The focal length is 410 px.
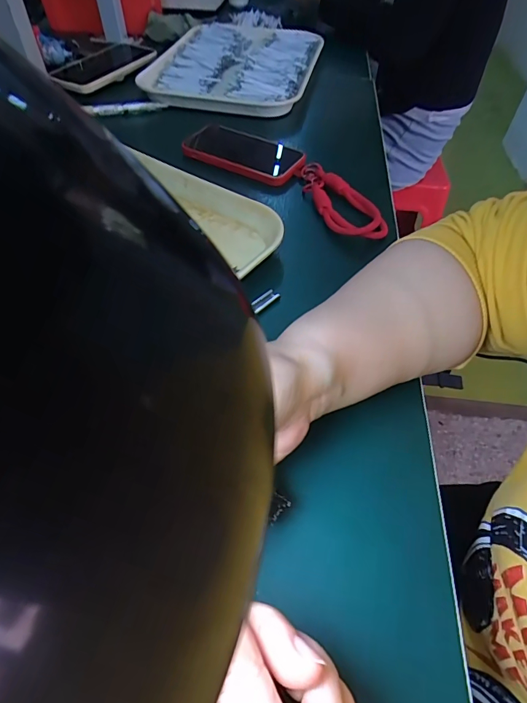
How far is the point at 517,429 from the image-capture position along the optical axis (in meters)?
1.138

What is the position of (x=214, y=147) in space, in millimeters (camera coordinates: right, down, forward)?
(-65, -266, 530)

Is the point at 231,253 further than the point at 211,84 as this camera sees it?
No

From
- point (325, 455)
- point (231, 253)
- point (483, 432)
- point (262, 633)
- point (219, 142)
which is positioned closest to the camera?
point (262, 633)

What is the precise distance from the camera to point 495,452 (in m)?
1.095

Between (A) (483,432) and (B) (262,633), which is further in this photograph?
(A) (483,432)

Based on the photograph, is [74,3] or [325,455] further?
[74,3]

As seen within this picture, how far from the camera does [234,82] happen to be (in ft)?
1.864

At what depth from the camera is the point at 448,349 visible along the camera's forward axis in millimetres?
250

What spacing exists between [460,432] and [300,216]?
3.143ft

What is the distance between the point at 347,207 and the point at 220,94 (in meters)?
0.291

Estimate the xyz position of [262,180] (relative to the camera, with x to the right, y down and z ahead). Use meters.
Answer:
(-0.001, -0.186, 0.440)

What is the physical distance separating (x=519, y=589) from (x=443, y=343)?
0.130 m

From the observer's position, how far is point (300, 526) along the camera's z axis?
0.729 feet

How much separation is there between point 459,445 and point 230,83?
100.9 cm

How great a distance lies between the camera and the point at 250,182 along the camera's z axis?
0.447 meters

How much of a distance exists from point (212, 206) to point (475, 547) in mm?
357

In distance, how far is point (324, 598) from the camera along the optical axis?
0.207 metres

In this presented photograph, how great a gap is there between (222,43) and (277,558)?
77.0cm

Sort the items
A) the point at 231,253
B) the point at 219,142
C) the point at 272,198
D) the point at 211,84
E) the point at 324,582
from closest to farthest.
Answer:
the point at 324,582, the point at 231,253, the point at 272,198, the point at 219,142, the point at 211,84

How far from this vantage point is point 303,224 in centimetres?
39.4

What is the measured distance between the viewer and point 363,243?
0.374m

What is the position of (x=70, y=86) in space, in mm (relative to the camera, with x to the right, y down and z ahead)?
(-262, -360, 552)
